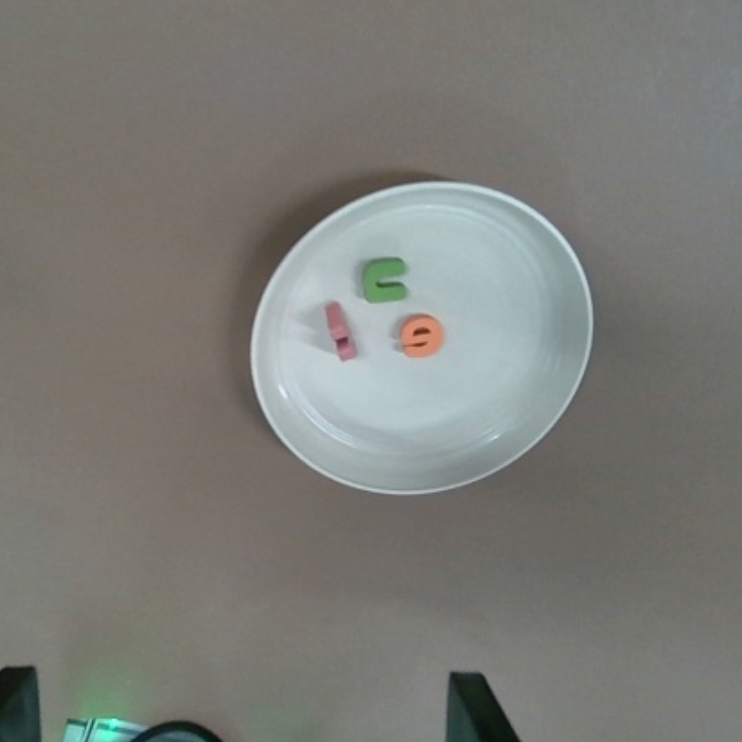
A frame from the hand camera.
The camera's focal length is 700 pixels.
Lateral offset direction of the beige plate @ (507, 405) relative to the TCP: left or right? right
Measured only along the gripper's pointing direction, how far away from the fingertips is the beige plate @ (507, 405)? about 0.286 metres
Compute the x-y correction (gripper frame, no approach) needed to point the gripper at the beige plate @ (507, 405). 0.149 metres to the right; 0.045 metres up
